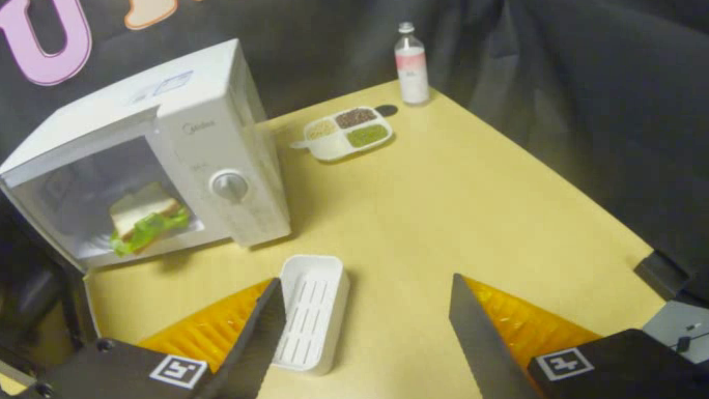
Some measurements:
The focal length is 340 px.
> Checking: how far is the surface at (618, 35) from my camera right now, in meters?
Around 0.51 meters
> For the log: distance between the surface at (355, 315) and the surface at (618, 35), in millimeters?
Around 858 millimeters
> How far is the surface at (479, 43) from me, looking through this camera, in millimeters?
Around 790 millimeters
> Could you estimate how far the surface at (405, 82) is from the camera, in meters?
Around 0.64 meters
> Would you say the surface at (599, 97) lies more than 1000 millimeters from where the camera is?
No
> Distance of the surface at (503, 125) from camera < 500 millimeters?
No
